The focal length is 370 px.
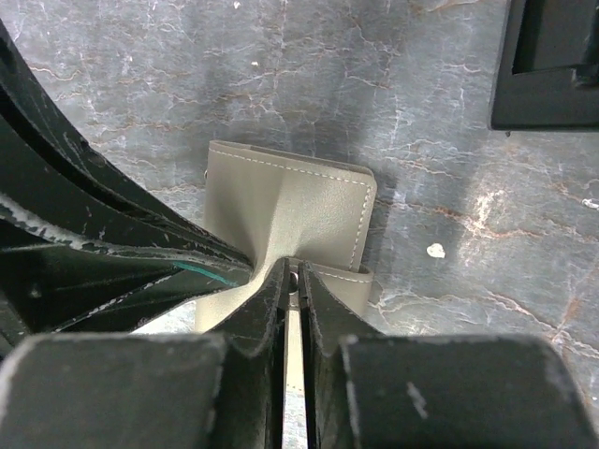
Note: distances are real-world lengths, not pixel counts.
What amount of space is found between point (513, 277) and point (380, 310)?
5.6 centimetres

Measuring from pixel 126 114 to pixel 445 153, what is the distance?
0.158 meters

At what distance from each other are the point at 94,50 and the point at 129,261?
5.36 inches

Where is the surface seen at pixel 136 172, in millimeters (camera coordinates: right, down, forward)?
(-88, -29, 198)

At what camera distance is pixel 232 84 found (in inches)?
6.61

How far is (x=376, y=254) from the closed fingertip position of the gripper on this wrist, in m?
0.039

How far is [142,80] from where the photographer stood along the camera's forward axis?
0.604 feet

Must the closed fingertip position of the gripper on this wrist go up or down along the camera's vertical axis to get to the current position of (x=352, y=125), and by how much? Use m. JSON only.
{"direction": "up", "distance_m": 0.059}

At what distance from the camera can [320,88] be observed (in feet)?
0.507

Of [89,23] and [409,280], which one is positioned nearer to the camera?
[409,280]

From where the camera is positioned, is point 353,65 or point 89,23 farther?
point 89,23

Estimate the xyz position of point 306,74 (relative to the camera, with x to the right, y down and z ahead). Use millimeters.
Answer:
(4, -64, 155)

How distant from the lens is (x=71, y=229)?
8.6 cm

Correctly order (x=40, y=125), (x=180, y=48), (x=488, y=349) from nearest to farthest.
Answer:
1. (x=488, y=349)
2. (x=40, y=125)
3. (x=180, y=48)

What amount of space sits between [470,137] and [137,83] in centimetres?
16.0

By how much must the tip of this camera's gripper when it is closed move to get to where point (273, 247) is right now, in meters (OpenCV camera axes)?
(-0.008, -0.008, 0.010)

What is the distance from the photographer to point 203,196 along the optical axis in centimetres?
18.6

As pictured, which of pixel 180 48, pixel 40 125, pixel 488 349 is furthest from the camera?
pixel 180 48

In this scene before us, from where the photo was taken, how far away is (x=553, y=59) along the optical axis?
0.309 ft

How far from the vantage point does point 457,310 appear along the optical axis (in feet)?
0.506

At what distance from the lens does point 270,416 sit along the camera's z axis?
2.53 inches

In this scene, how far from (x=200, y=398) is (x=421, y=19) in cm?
15.0

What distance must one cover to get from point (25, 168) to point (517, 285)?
164 mm

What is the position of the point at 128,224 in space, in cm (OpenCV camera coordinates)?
(-5.0, 0.0, 10.9)

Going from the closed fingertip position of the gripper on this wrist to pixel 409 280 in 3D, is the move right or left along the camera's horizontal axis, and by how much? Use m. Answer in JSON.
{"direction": "right", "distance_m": 0.050}

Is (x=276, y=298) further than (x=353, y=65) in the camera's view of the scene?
No

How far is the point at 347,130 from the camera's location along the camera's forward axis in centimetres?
15.4
